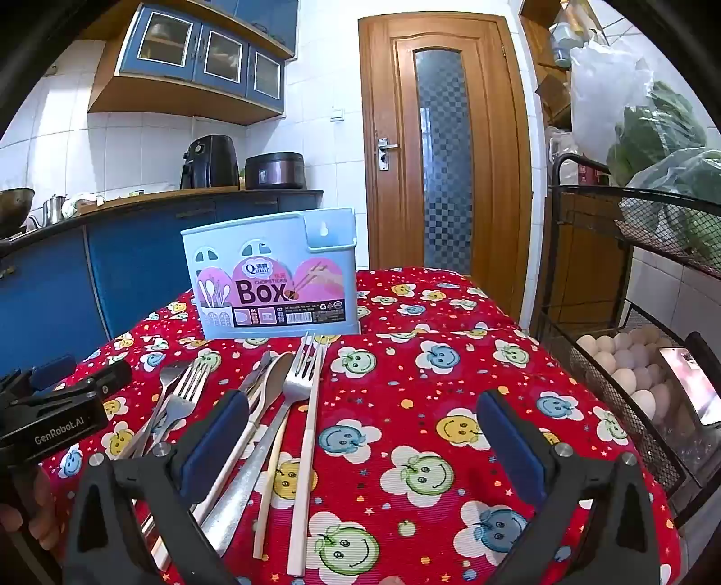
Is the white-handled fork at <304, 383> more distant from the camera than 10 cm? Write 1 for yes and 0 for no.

1

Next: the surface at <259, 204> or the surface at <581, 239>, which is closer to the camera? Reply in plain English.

Checking the surface at <259, 204> against the surface at <581, 239>, the one with less depth is the surface at <581, 239>.

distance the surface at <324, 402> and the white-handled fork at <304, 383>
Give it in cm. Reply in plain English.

The distance from the surface at <324, 402> to the white-handled fork at <304, 383> is 2.2 cm.

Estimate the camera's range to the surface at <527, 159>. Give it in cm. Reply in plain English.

The surface at <527, 159> lies at roughly 104.3 cm from the camera.

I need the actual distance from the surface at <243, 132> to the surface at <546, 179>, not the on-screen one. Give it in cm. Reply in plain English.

The distance separating the surface at <243, 132> and the surface at <546, 179> is roughly 176.9 cm.

